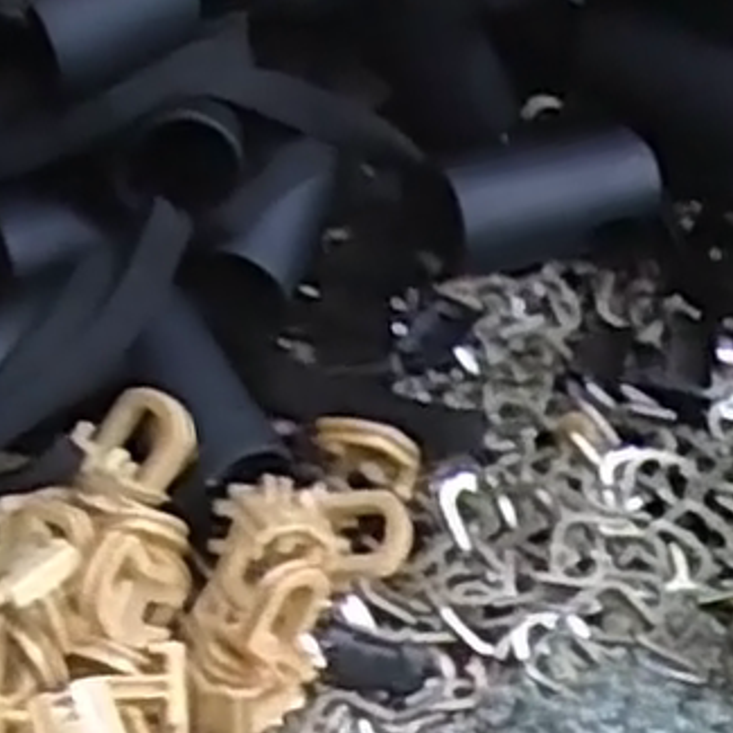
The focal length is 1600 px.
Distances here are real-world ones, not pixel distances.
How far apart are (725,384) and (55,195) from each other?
17.3 cm

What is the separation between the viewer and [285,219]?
1.316 feet

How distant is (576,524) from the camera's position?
15.26 inches

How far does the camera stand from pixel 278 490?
359 mm

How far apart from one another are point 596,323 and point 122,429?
0.429ft

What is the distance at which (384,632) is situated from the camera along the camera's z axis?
37.4 cm

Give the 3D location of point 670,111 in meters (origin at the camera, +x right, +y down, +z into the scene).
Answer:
(0.079, -0.066, 0.433)

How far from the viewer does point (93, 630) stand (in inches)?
13.44

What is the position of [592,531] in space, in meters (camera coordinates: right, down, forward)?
(0.054, 0.040, 0.388)

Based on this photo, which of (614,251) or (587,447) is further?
(614,251)

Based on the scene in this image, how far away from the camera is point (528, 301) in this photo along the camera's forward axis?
1.410 feet

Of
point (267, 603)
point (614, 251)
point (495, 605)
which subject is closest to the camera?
point (267, 603)

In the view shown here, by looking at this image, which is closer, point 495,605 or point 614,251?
point 495,605

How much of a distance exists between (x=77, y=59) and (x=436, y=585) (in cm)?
14.7

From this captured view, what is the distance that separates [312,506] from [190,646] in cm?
4.6

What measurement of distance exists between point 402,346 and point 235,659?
10.2 cm

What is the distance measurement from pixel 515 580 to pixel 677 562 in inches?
1.55

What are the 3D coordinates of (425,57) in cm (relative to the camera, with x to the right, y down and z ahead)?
(1.5, -7.9, 42.3)

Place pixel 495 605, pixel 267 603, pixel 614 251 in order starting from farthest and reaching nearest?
pixel 614 251
pixel 495 605
pixel 267 603

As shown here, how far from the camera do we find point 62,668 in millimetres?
343

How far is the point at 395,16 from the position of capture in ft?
1.325

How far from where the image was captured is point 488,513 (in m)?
0.387

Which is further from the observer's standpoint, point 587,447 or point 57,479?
point 587,447
